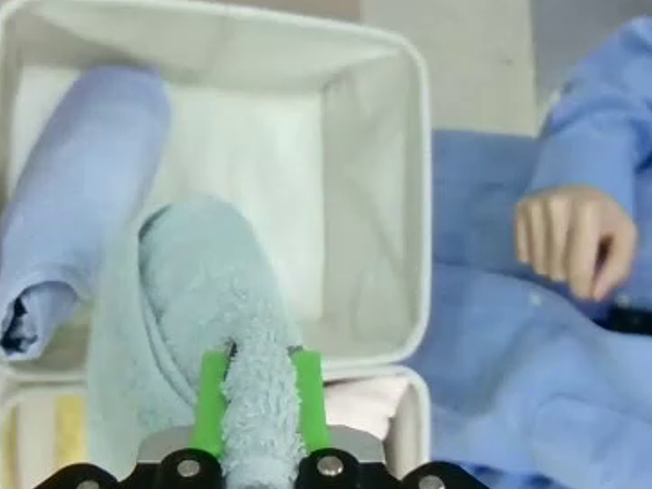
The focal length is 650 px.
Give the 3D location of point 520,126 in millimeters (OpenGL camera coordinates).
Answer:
(563, 332, -1796)

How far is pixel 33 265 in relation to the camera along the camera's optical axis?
0.276m

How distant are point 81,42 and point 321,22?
15.7 centimetres

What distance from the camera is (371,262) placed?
489 mm

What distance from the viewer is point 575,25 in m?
1.930

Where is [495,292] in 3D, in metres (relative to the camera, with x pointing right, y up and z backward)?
(0.145, -0.042, -0.544)

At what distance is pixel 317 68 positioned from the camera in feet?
1.515

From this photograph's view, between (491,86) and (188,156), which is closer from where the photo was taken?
(188,156)

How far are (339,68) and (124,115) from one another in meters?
0.160

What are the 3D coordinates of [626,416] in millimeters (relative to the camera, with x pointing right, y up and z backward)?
(223, -127, -435)

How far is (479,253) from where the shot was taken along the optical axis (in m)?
0.593

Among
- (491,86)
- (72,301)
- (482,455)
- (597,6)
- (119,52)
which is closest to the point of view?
(72,301)

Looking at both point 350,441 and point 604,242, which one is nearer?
point 350,441

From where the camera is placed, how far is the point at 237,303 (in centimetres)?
15.9

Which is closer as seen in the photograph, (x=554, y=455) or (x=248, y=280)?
(x=248, y=280)

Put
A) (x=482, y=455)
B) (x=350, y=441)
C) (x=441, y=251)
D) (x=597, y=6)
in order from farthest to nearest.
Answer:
(x=597, y=6), (x=441, y=251), (x=482, y=455), (x=350, y=441)

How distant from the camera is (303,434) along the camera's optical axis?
0.119 m

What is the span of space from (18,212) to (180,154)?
0.186 metres

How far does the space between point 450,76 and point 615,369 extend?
1353 mm

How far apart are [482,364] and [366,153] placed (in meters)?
0.202

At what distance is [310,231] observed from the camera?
1.756 feet

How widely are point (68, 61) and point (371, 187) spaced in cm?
24.3

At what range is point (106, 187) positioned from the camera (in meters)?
0.356
